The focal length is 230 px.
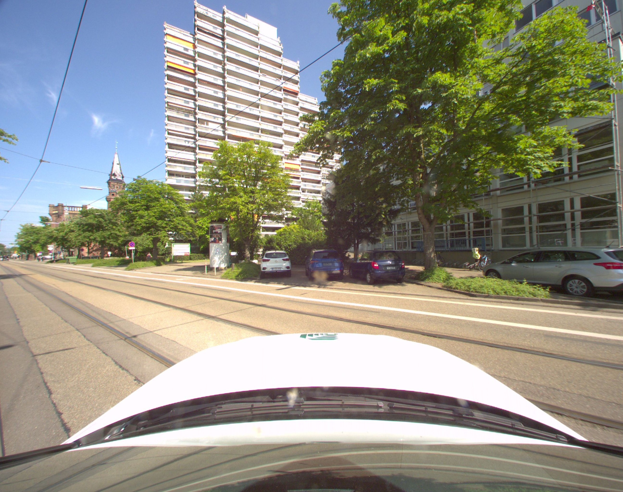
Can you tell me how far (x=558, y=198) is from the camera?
1361 centimetres

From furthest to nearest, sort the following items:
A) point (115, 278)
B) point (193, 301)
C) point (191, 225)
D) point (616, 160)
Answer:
point (191, 225)
point (115, 278)
point (616, 160)
point (193, 301)

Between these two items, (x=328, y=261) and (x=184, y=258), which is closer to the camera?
(x=328, y=261)

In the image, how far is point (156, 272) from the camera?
20.4 meters

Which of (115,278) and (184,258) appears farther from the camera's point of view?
(184,258)

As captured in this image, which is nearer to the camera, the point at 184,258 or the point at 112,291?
the point at 112,291

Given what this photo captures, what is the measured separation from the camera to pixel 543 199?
14181 millimetres

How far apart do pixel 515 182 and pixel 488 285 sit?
502 inches

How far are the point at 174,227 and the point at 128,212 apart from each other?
184 inches

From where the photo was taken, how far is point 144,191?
27818 millimetres

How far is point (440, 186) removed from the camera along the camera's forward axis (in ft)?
33.6

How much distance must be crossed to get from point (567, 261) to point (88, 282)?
838 inches

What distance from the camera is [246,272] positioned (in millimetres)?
13917

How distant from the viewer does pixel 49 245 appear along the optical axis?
241 ft

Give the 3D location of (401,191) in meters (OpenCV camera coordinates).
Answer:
(5.26, -3.19, 14.27)

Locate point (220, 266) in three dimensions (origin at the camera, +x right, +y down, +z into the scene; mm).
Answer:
(-6581, 1484, 16003)

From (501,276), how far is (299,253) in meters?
14.3

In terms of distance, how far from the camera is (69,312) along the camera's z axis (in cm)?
618

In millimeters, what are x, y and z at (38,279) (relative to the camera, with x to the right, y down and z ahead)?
(-17828, 2235, 14986)

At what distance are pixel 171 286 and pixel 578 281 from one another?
1478 centimetres

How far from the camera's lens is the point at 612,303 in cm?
556

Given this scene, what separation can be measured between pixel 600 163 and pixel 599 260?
414 inches

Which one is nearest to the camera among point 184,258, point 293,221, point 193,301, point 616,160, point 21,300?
point 193,301
